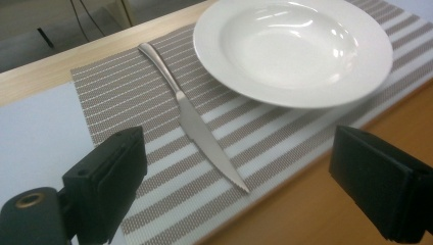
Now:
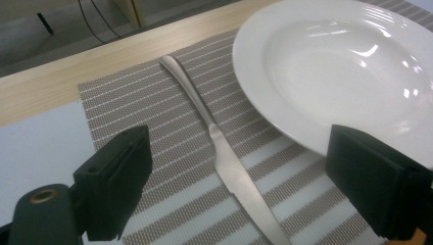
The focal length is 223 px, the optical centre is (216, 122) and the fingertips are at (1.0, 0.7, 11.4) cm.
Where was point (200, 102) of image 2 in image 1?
[170, 76]
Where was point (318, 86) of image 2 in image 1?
[266, 57]
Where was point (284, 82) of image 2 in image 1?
[239, 55]
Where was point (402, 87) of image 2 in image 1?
[332, 49]
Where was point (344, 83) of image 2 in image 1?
[286, 52]
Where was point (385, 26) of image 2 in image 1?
[316, 3]
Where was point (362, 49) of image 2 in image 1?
[300, 24]
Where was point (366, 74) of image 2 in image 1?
[304, 43]
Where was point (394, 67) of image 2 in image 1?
[326, 35]
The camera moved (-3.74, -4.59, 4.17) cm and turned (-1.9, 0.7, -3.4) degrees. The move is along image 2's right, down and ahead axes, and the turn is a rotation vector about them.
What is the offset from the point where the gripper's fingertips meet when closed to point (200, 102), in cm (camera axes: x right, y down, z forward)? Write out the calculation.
In image 1: (170, 76)
Lens distortion: small
Without the rotation = (170, 76) rotated by (1.9, -0.7, 3.4) degrees = (170, 65)
Shift in y = 65 - 102 = -37 px
Pixels from centre = 65 - 122 = -57 px
Depth = (focal length * move down - pixels from centre * move ahead) / shift = (223 * (-4.59) - (-57) * 4.17) / (-37) = (-1023.57 - (-237.69)) / (-37) = -785.88 / (-37) = 21.2 cm
Right of the camera = (x - centre x) * depth / focal length = (200 - 216) * 21.2 / 223 = -1.5 cm
Down from the camera = (y - centre y) * depth / focal length = (102 - 122) * 21.2 / 223 = -1.9 cm
From the fingertips = (right, down, depth) - fingertips = (-1.5, -1.9, 21.2) - (1.0, 0.7, 11.4) = (-2.5, -2.6, 9.8) cm
If I closed now, would that point be between the fingertips? no
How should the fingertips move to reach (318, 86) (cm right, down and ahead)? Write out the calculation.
In image 1: (266, 57)
Lens distortion: small
Without the rotation = (266, 57) rotated by (1.9, -0.7, 3.4) degrees = (268, 52)
Shift in x = 268 - 318 = -50 px
Pixels from centre = 268 - 216 = 52 px
Depth = (focal length * move right - pixels from centre * move ahead) / shift = (223 * (-3.74) - 52 * 4.17) / (-50) = (-834.02 - 216.84) / (-50) = -1050.86 / (-50) = 21.0 cm
Right of the camera = (x - centre x) * depth / focal length = (318 - 216) * 21.0 / 223 = 9.6 cm
Down from the camera = (y - centre y) * depth / focal length = (86 - 122) * 21.0 / 223 = -3.4 cm
From the fingertips = (right, down, depth) - fingertips = (9.6, -3.4, 21.0) - (1.0, 0.7, 11.4) = (8.6, -4.1, 9.6) cm
If I closed now, would that point be between the fingertips? no
